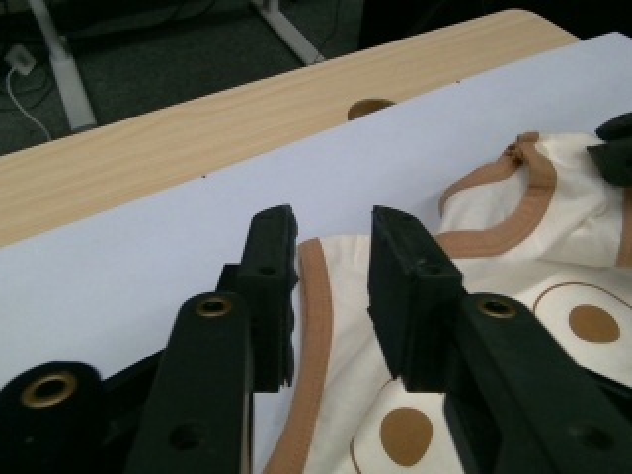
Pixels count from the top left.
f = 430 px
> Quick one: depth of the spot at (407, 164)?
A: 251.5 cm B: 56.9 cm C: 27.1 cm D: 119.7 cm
C: 27.1 cm
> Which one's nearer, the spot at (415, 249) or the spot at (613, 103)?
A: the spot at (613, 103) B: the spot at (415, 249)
B: the spot at (415, 249)
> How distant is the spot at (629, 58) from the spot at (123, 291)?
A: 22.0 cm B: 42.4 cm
B: 42.4 cm
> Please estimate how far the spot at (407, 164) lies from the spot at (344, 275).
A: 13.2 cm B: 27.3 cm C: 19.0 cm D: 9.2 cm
D: 9.2 cm
